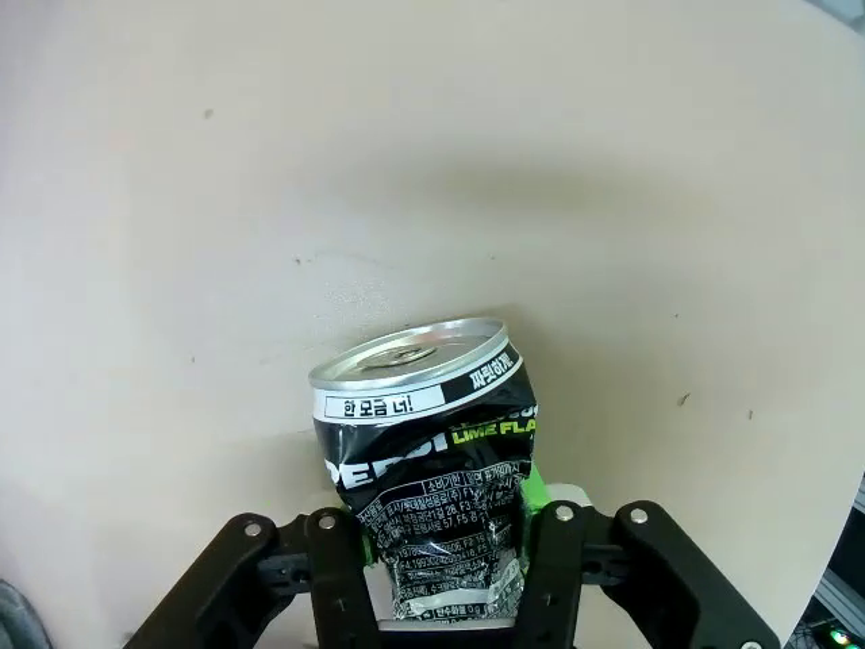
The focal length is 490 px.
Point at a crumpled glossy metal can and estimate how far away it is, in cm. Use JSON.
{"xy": [430, 467], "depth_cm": 10.9}
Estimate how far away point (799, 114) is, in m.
0.139
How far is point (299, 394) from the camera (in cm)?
16.1
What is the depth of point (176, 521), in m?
0.172
